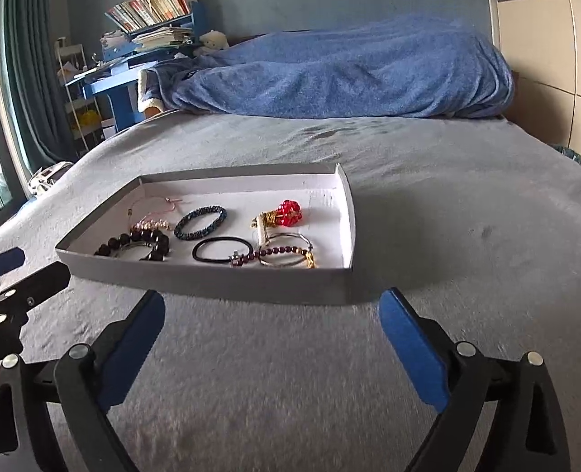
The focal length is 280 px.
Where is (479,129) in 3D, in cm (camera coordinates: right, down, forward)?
(54.0, -28.5, 60.8)

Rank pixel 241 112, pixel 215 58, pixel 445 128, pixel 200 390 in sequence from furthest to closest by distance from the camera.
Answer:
pixel 215 58 > pixel 241 112 > pixel 445 128 > pixel 200 390

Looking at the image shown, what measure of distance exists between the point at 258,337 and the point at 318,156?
1.175 feet

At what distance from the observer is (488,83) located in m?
0.592

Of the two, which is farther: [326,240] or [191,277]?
[326,240]

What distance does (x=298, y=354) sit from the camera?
0.550 feet

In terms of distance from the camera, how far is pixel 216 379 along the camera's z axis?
0.153m

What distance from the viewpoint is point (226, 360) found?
6.51 inches

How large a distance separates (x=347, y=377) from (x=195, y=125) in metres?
0.833

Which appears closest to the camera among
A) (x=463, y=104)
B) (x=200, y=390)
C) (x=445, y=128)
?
(x=200, y=390)

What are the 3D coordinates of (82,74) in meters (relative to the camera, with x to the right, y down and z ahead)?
(-1.166, -0.901, 1.047)

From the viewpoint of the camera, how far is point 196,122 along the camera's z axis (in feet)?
2.712

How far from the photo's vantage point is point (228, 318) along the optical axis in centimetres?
19.5

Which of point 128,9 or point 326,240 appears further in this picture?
point 128,9

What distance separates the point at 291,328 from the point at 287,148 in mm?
395

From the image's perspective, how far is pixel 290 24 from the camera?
130.3cm

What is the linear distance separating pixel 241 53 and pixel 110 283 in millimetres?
1189

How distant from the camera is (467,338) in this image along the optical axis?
0.156 m

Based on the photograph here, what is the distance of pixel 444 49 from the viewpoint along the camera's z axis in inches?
25.45

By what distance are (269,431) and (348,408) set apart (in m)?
0.045

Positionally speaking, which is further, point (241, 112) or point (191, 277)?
point (241, 112)

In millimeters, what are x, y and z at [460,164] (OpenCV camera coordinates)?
(296, -116, 405)

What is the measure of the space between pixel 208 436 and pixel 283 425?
0.042 m
